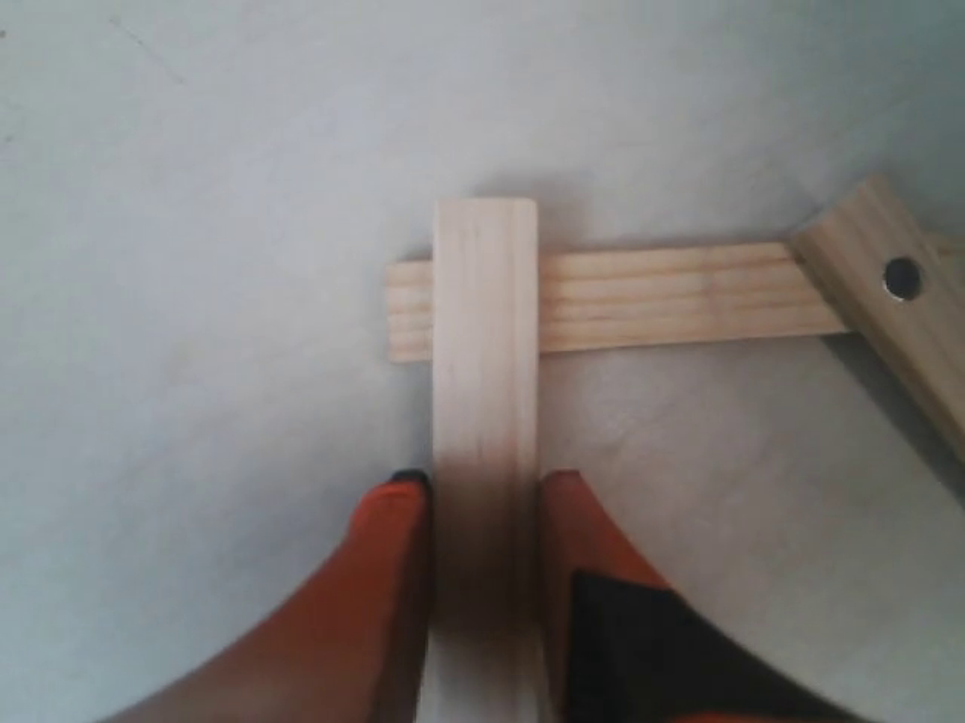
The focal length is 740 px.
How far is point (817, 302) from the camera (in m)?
0.135
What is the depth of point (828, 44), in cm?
15.5
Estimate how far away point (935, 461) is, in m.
0.140
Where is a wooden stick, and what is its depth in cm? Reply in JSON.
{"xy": [484, 678], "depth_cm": 10.6}
